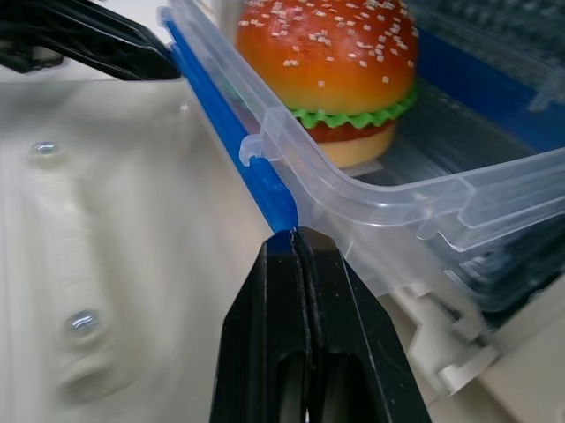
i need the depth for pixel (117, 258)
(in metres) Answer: Pixel (117, 258) sits about 0.188 metres away.
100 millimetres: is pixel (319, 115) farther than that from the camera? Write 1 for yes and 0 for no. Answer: 1
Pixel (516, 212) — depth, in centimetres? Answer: Approximately 11.1 centimetres.
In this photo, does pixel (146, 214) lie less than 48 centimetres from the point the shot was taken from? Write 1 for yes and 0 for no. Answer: 1
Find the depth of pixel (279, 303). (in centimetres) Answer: 6.3 centimetres from the camera.
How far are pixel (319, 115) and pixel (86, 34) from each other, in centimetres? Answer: Straight line: 11.8 centimetres.
